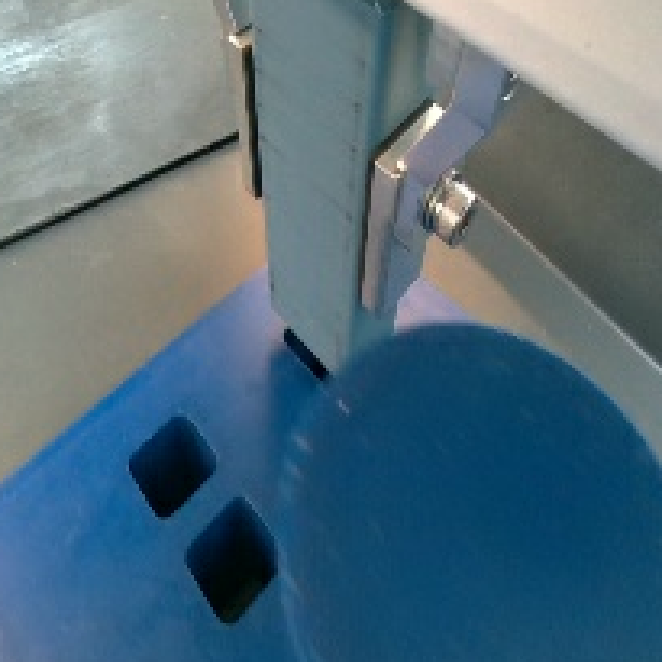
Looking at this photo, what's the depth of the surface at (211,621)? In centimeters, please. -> 13.8
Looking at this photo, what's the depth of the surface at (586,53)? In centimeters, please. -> 6.4
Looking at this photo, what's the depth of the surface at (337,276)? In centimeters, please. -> 14.7
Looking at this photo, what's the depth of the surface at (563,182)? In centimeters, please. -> 27.7
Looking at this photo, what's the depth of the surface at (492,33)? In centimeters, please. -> 7.1
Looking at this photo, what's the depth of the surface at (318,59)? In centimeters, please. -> 11.3
